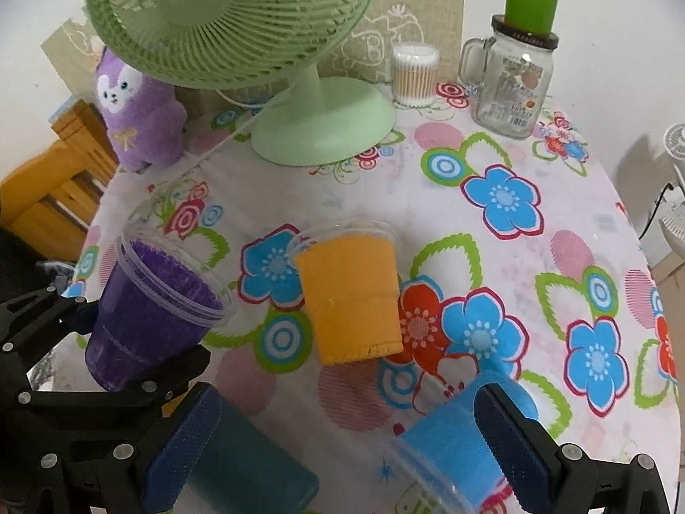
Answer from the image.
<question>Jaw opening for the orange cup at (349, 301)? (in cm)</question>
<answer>About 5.9 cm across.</answer>
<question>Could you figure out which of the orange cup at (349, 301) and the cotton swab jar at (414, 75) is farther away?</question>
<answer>The cotton swab jar is more distant.</answer>
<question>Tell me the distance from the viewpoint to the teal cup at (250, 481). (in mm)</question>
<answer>About 148 mm.</answer>
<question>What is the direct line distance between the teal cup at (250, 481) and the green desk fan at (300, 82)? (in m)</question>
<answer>~0.353 m</answer>
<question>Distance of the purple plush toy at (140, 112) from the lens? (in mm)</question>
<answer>267 mm.</answer>
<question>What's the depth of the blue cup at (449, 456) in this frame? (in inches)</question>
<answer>Roughly 5.1 in from the viewpoint.</answer>
